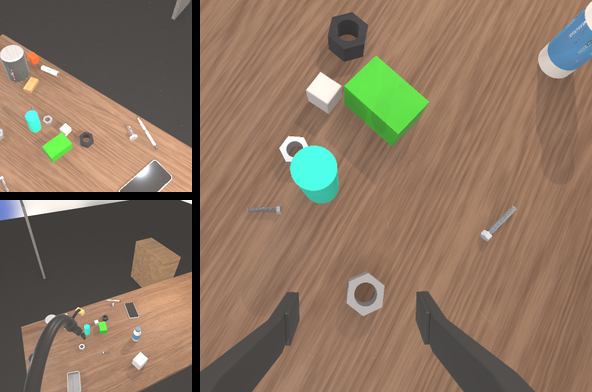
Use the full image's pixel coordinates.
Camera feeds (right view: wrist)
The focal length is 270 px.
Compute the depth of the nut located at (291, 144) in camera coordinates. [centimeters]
approx. 25.7 centimeters

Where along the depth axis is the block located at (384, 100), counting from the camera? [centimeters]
approx. 25.5 centimeters

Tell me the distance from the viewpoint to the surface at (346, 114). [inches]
approx. 11.1 inches

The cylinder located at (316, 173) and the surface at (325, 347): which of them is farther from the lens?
the surface at (325, 347)

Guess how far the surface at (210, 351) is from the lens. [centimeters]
approx. 22.1 centimeters

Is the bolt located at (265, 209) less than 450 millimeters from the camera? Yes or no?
yes

